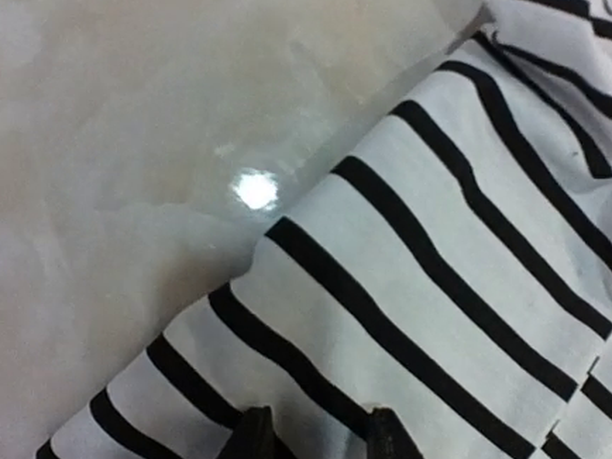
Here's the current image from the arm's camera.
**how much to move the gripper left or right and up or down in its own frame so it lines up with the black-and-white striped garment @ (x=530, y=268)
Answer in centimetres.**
Go 4.8 centimetres to the right and 2.6 centimetres up.

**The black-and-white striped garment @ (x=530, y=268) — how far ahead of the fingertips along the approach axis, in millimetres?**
I'd say 23 millimetres.

